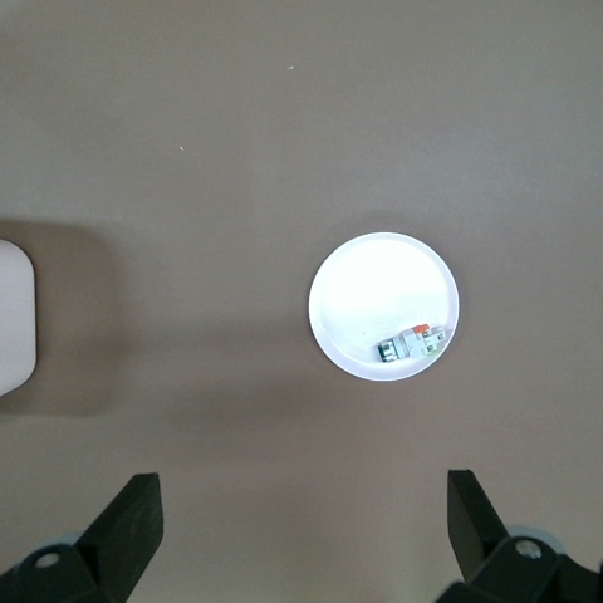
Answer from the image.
Prompt: will need to grip the plate @ (382, 285), how wide is it
I need it in millimetres. Just the number.
Response: 185

